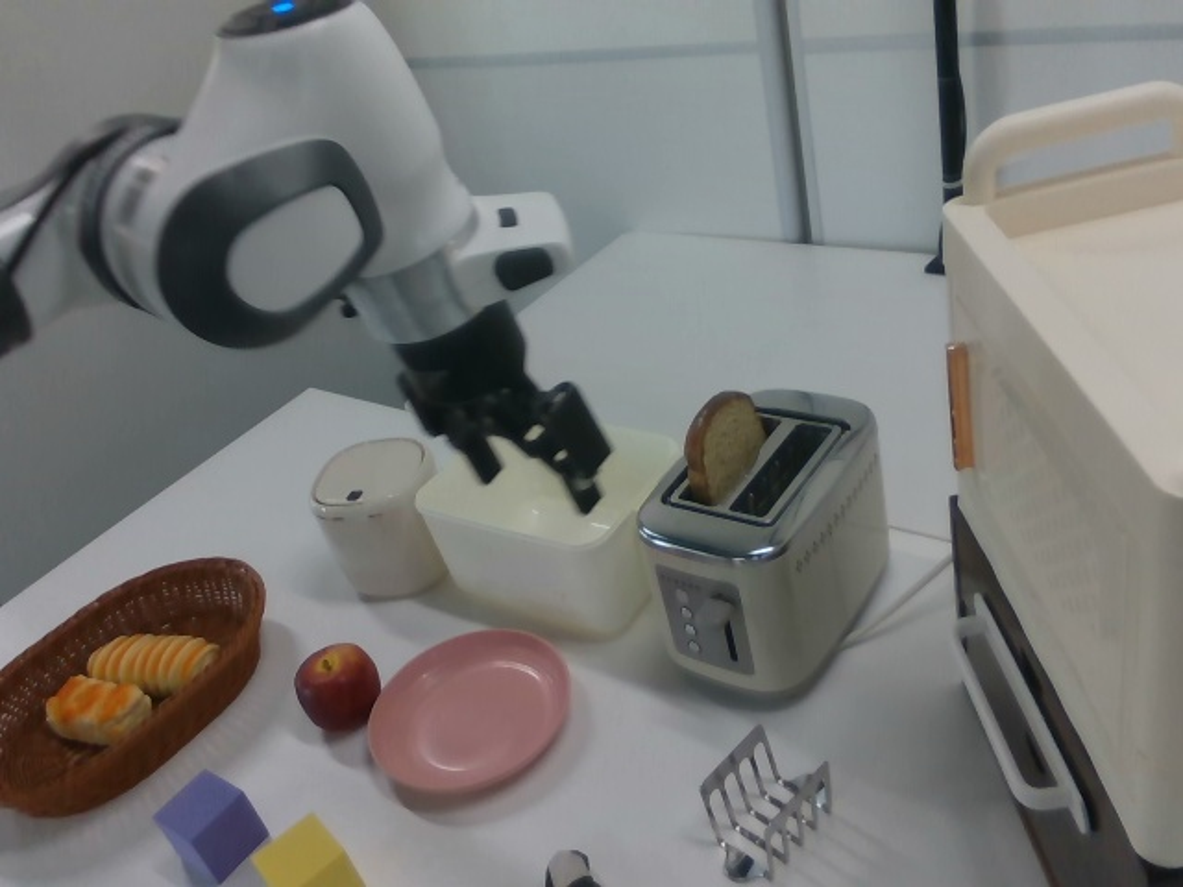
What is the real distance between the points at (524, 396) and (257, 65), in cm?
24.5
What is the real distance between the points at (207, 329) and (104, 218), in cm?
8.4
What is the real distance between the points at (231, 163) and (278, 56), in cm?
5.5
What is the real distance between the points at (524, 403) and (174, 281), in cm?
22.7
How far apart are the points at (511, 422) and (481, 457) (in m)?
0.09
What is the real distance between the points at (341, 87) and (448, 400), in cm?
19.7
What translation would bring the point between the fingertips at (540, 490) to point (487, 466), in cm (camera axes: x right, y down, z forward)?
-3.8, -1.6, 1.9
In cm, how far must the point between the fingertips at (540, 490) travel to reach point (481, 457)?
4.9
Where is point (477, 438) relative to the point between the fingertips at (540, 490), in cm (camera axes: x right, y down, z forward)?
-4.4, -3.5, 0.6
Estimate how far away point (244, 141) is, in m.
0.52
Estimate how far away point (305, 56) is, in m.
0.53
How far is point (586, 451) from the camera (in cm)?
69.5
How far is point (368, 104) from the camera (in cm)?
54.7
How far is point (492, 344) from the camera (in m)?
0.65
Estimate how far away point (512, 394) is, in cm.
67.5
